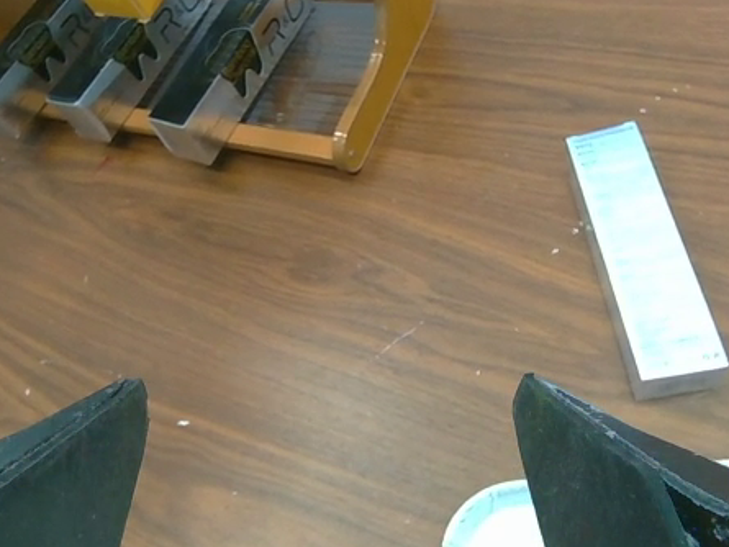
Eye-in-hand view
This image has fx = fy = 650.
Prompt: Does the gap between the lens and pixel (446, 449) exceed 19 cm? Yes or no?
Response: Yes

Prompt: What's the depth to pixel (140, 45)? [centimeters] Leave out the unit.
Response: 57.5

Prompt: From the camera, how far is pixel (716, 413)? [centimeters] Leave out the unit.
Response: 35.8

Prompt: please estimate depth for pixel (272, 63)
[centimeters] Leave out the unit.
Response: 55.6

